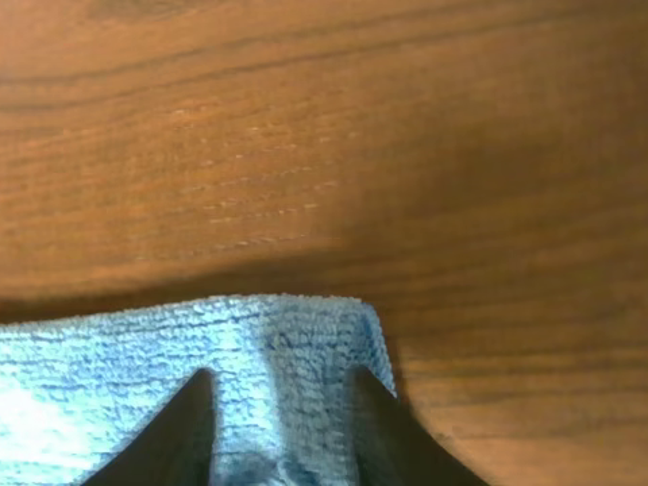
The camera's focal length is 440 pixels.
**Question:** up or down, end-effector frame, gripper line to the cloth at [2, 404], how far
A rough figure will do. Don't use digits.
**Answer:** Four centimetres down.

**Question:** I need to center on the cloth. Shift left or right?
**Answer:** Left.

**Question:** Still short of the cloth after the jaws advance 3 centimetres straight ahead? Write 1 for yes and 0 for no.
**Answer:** 1

